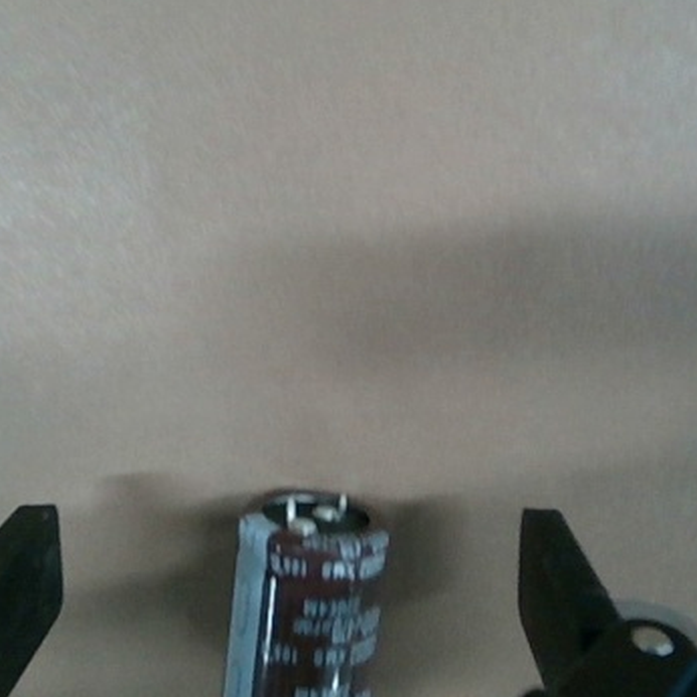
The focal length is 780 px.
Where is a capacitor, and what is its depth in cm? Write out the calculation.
Pixel: (313, 548)
Endpoints: (231, 607), (378, 622)
Apparent size = sqrt((378 - 231)^2 + (622 - 607)^2) = 148 px
Physical size: about 2.8 cm
Distance from the camera = focal length * physical size / apparent size = 780 * 2.8 / 148 = 14.8 cm
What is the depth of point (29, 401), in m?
0.17
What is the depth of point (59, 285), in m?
0.17
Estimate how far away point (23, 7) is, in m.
0.17
